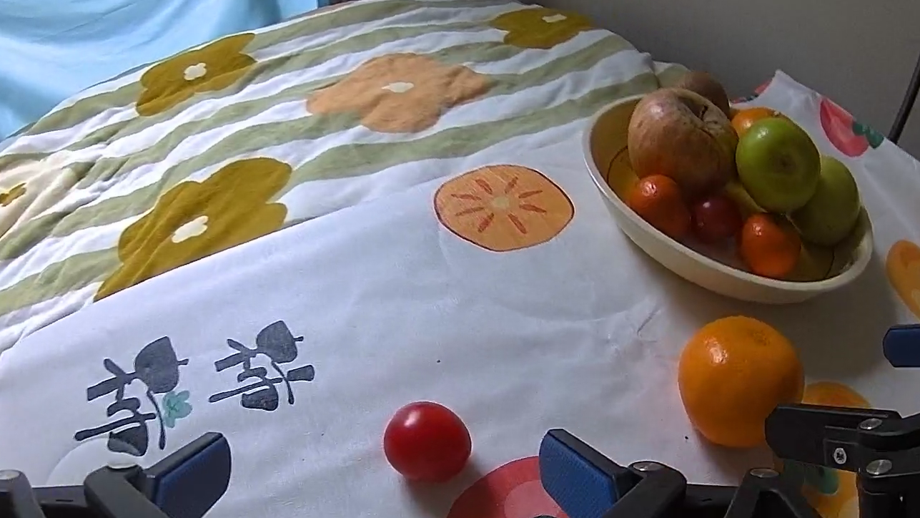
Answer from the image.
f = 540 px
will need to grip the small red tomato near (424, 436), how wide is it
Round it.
3 cm

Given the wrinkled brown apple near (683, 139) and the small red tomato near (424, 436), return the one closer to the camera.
the small red tomato

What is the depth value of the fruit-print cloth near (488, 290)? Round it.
27 cm

